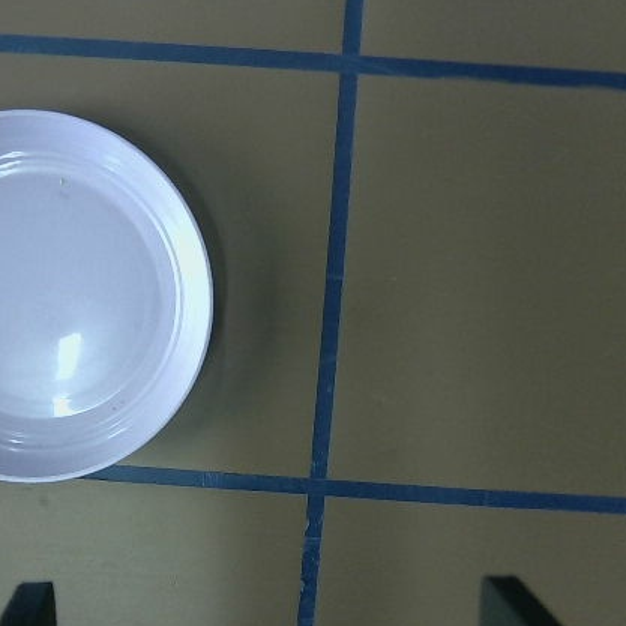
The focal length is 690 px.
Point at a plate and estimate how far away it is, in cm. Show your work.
Pixel: (29, 275)
Endpoints: (28, 111), (28, 481)
Size in the image = 481 - 111 = 370 px
Actual size ≈ 20.0 cm
Distance = focal length · actual size / size in the image = 690 · 20.0 / 370 = 37.3 cm
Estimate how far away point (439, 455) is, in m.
0.41
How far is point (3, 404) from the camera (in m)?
0.40
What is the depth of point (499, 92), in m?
0.39
